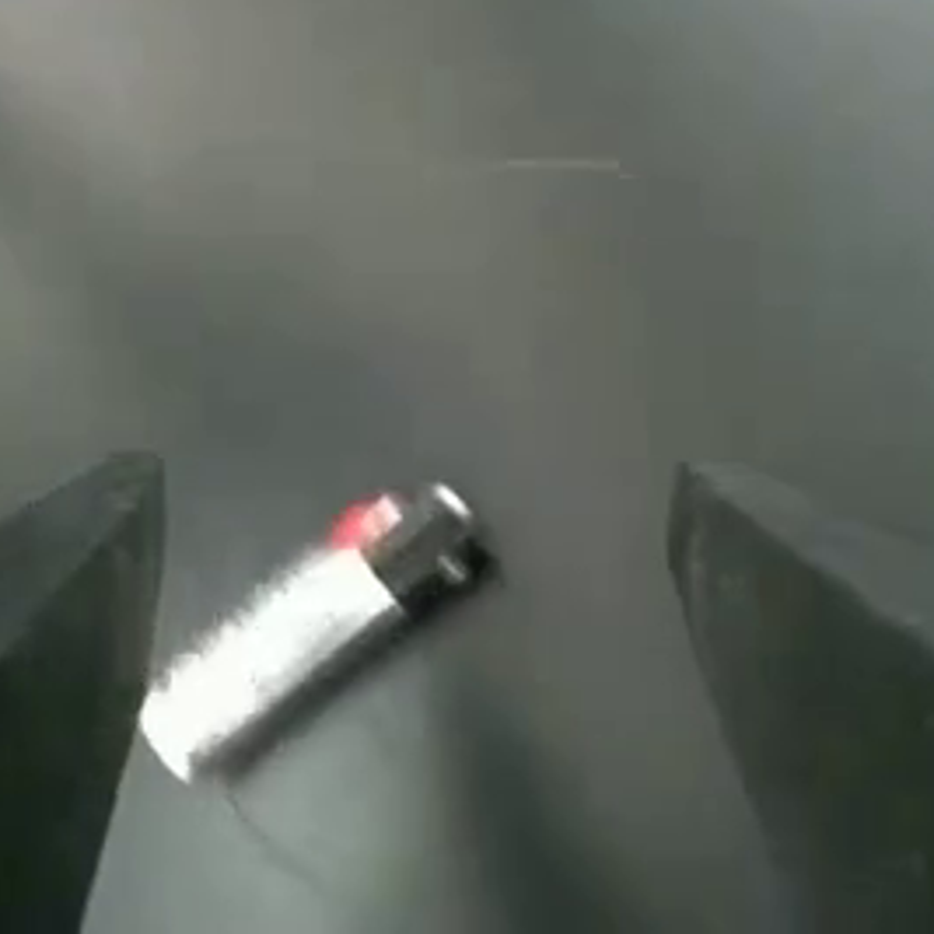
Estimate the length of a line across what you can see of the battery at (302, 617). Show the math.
Real size ≈ 1.5 cm
Endpoints: (274, 577), (338, 669)
Size in the image = √((338 - 274)² + (669 - 577)²) = 112 px
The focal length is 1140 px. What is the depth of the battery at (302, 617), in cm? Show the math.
Distance = focal length · real size / size in the image = 1140 · 1.5 / 112 = 15.3 cm
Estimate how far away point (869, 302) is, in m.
0.152
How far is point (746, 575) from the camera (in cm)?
9.0
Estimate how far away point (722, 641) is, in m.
0.095
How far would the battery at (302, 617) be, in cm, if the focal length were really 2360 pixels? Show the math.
Distance = focal length · real size / size in the image = 2360 · 1.5 / 112 = 31.6 cm
